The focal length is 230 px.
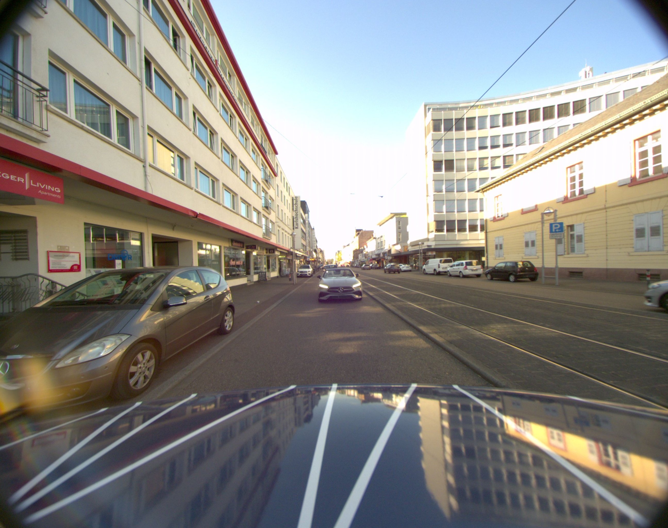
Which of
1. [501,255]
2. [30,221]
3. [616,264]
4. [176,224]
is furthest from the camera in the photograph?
[501,255]

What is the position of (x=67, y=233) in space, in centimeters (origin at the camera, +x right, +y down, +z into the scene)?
(-667, -82, 585)

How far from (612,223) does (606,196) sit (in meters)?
1.71

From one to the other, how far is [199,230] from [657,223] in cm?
2248

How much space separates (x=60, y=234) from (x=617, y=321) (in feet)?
45.1

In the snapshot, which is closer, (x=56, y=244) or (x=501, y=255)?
(x=56, y=244)

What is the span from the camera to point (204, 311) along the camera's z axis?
4.44 metres

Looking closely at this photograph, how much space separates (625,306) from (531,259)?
1297cm

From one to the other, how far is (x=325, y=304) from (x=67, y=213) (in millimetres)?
8045

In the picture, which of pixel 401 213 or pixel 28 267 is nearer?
pixel 28 267

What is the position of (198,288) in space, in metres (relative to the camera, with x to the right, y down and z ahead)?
(-2.68, 0.43, 4.60)

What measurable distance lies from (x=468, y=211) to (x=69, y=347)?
4296 cm

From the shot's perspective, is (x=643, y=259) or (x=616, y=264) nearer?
(x=643, y=259)

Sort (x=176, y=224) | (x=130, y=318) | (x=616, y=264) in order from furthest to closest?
(x=616, y=264) → (x=176, y=224) → (x=130, y=318)

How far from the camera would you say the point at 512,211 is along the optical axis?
21.0 m

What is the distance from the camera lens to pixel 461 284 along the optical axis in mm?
16923

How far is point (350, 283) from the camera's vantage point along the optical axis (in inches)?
383

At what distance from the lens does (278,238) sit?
1194 inches

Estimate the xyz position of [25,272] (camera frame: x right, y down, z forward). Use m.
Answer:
(-6.75, 0.14, 5.12)

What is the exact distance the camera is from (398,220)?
5735 centimetres

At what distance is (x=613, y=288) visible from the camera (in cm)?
1194

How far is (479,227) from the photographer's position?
3711cm

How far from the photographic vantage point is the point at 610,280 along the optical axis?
13880mm
